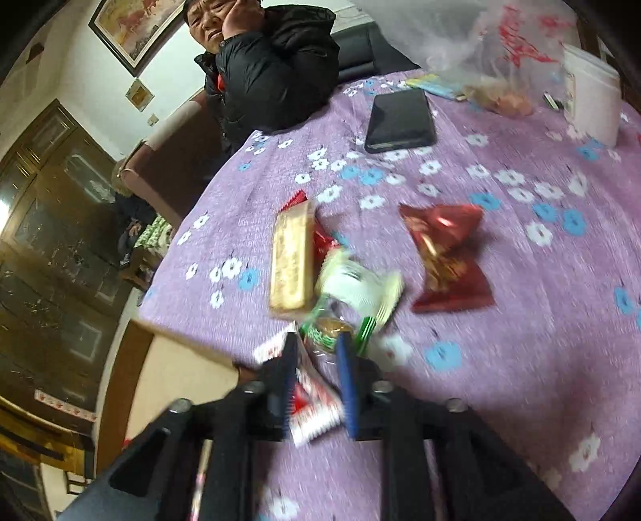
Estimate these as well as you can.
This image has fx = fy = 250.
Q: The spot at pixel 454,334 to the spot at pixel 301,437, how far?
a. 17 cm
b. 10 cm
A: b. 10 cm
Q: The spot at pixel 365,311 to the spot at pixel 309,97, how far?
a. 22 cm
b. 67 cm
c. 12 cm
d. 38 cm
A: d. 38 cm
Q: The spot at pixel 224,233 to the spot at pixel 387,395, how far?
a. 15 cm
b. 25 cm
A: b. 25 cm
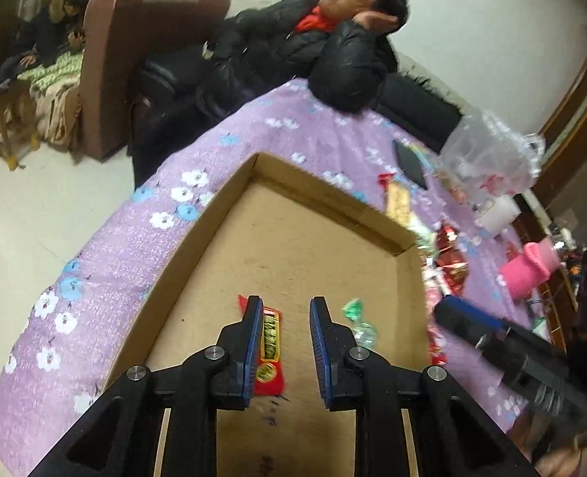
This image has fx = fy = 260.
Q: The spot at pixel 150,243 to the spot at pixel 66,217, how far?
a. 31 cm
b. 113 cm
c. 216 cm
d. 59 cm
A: b. 113 cm
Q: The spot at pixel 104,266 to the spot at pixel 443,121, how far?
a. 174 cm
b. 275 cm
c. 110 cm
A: a. 174 cm
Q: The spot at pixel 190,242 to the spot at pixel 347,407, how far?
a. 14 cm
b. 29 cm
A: a. 14 cm
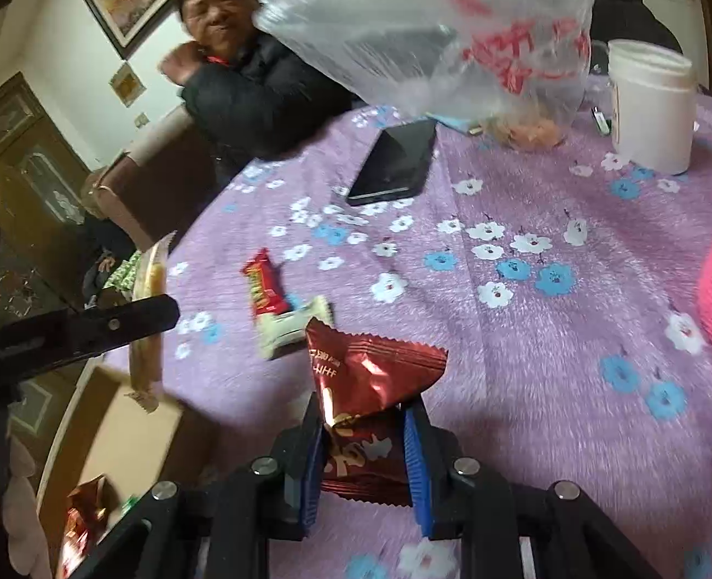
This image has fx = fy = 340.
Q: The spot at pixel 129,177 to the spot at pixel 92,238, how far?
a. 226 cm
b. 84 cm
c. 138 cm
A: c. 138 cm
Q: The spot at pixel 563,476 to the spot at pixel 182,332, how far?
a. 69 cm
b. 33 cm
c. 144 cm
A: b. 33 cm
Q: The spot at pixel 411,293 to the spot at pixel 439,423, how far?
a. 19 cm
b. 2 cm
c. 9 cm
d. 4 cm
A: c. 9 cm
